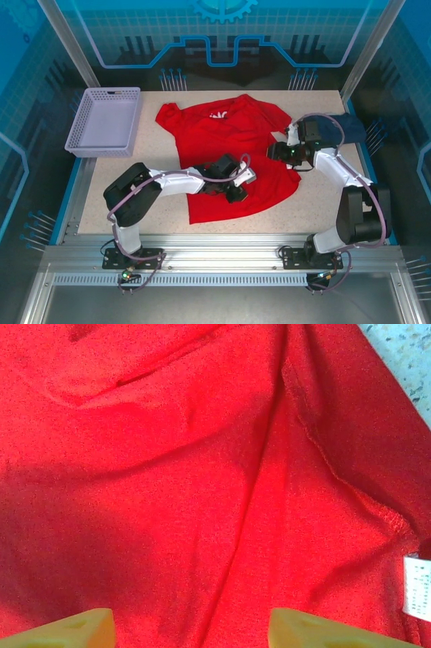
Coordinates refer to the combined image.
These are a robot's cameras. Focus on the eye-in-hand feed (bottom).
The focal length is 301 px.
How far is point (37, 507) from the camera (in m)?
0.289
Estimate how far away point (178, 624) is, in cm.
20.8
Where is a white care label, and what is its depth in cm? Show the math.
Location: (415, 589)
Opposite edges: (417, 554), (417, 617)
Apparent size = 617 - 554 = 63 px
Actual size ≈ 3.0 cm
Distance from the camera = focal length × actual size / apparent size = 301 × 3.0 / 63 = 14.3 cm
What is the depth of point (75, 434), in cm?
26.4
